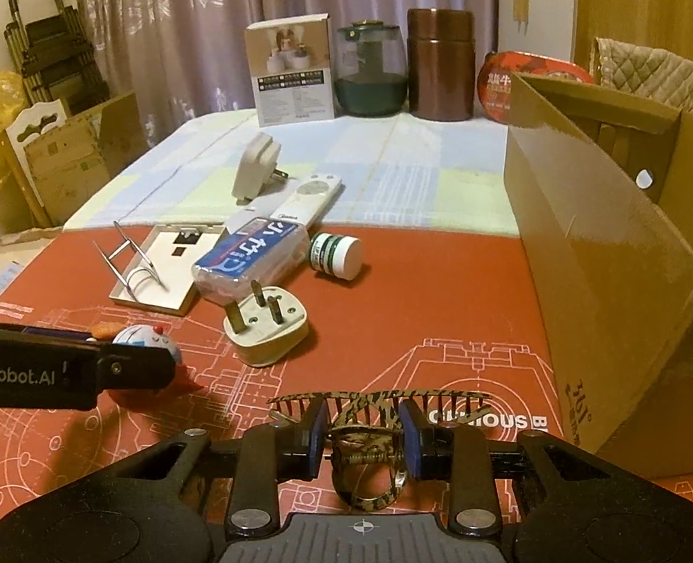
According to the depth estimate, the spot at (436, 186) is 39.7 cm from the camera.
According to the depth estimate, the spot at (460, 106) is 56.7 cm from the camera.
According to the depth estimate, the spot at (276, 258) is 28.2 cm from the camera.
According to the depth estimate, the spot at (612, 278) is 12.9 cm from the camera.
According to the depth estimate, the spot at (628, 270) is 11.4 cm from the camera.
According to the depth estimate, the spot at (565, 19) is 52.8 cm from the camera.
